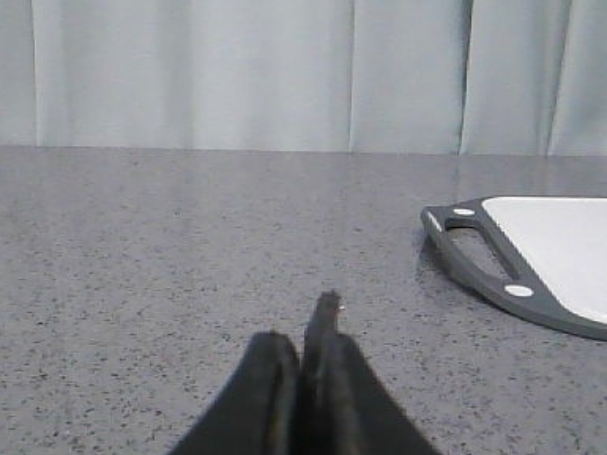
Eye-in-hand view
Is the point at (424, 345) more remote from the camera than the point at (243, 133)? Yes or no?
No

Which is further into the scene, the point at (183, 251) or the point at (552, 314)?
The point at (183, 251)

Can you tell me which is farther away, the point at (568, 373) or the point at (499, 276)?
The point at (499, 276)

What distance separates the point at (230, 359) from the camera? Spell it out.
Thirty-six centimetres

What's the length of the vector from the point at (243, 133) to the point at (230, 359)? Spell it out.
Forty-four centimetres

